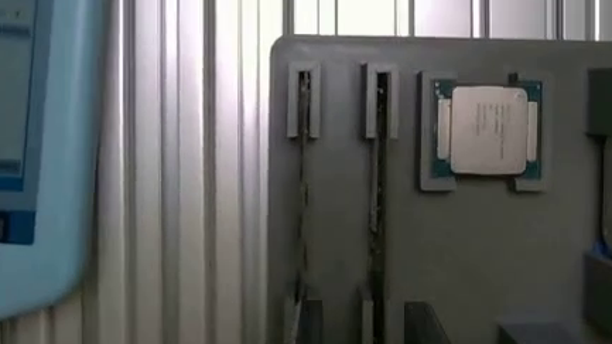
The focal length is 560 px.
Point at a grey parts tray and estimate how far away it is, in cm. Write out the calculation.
Location: (489, 249)
Edge pixels: (269, 232), (595, 237)
Size in the image = sqrt((595 - 269)**2 + (237 - 232)**2) = 326 px
True size ~ 16.6 cm
Distance from the camera = focal length * true size / size in the image = 560 * 16.6 / 326 = 28.5 cm
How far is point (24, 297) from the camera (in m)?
0.240
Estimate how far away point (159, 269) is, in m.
0.281
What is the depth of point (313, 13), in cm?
28.5
